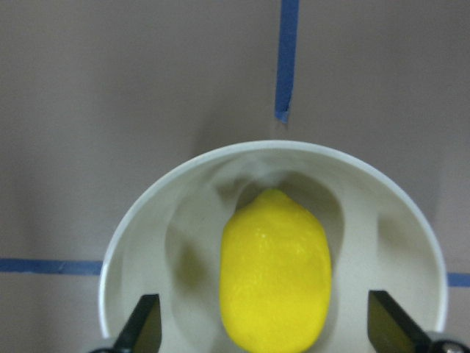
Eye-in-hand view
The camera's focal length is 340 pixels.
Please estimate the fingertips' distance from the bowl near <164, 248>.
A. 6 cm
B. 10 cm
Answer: A
